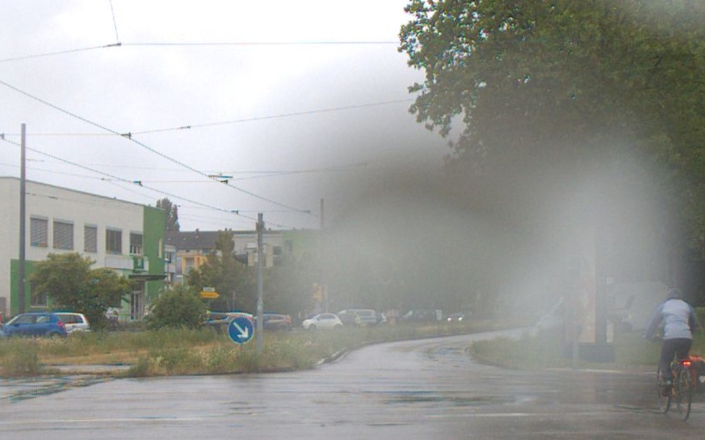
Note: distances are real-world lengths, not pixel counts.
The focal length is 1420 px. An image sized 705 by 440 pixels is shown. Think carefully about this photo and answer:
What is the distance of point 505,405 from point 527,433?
4.15 metres

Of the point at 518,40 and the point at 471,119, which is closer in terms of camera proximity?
the point at 471,119

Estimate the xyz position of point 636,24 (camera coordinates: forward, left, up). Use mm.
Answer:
(53872, -10612, 6946)

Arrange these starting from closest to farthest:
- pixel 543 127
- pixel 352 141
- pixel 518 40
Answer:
pixel 352 141 → pixel 543 127 → pixel 518 40

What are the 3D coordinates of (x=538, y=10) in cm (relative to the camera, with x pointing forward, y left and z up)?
(4885, -630, 676)

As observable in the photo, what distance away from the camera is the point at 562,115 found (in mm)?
54322

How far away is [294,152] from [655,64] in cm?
1957

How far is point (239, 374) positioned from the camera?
104 ft

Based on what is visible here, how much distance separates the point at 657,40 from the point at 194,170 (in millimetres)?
19818

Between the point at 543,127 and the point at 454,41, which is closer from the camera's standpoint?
the point at 543,127

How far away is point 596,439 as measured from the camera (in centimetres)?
1625

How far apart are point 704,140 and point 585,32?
8591 mm

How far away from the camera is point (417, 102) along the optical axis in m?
51.7

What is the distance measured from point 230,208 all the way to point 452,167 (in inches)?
856

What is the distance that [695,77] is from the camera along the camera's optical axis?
46.5 metres

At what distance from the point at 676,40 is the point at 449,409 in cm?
2983

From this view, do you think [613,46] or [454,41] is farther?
[454,41]

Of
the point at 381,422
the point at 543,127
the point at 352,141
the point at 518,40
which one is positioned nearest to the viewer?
the point at 381,422

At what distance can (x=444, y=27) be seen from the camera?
49.7 m

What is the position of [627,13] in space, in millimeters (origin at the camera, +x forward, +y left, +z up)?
(46185, -8791, 6300)

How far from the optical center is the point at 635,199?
52682 mm

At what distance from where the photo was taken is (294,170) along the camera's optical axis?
32172 mm

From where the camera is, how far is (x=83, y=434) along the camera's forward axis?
643 inches
